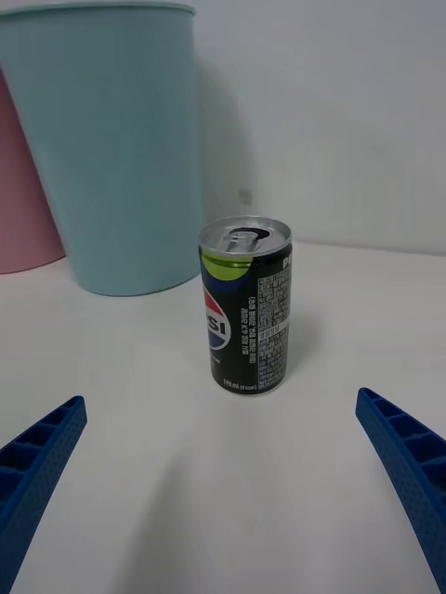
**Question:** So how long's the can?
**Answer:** I'd guess 111 mm.

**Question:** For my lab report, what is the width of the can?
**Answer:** Approximately 50 mm.

